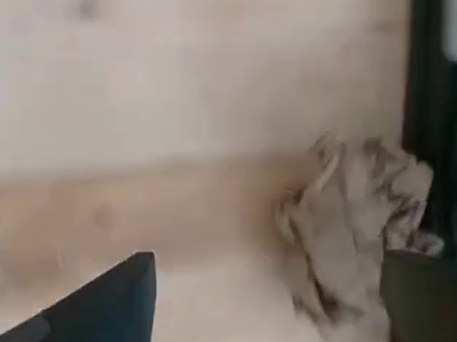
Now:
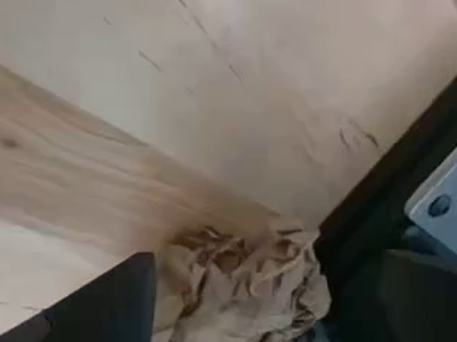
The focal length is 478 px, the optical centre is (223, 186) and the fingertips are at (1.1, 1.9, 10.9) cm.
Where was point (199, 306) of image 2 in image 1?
[305, 248]
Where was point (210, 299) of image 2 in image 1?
[306, 237]
